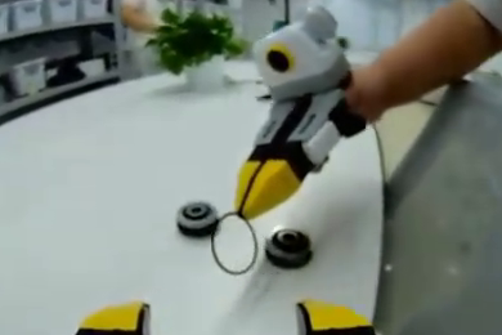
Set the gripper width for the small metal wheel seen at (198, 218): how wide is it? Tell me briefly.
Answer: Probably around 4.1 centimeters.
